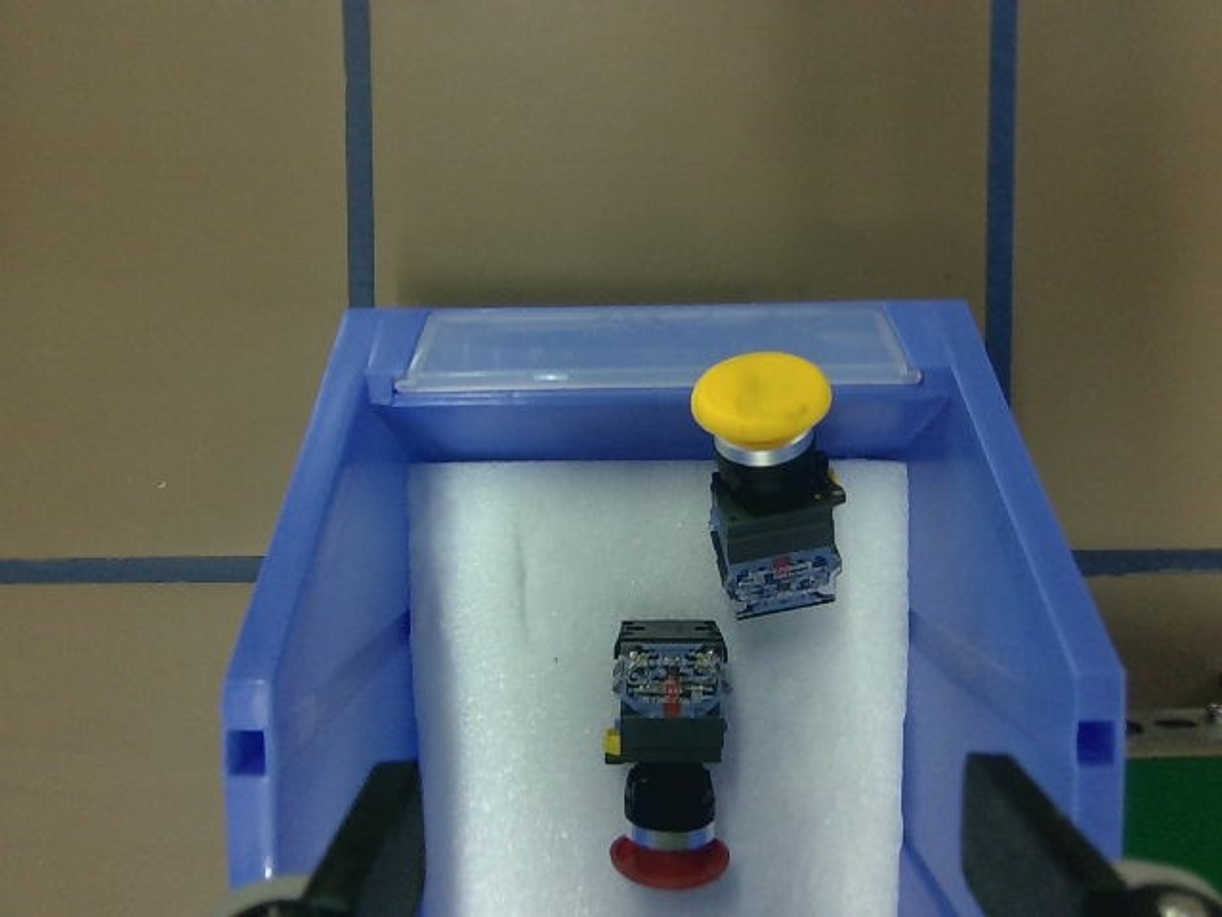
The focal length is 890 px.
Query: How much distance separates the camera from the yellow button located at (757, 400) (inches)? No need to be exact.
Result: Along the camera's viewing axis, the yellow button located at (757, 400) is 10 in out.
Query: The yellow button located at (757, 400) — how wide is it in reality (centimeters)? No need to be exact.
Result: In reality, the yellow button located at (757, 400) is 4 cm wide.
